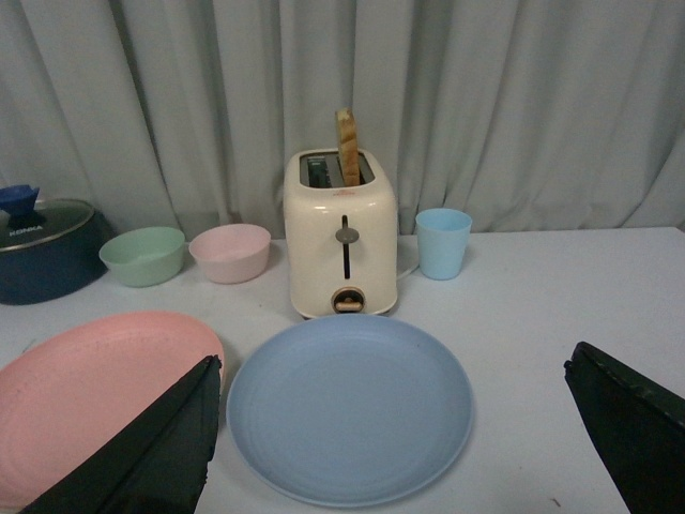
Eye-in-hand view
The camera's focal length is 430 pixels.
> teleop here, will the toaster fit between the pads at 3in open? Yes or no?
no
> Quick one: depth of the toaster? A rough figure will do.
17in
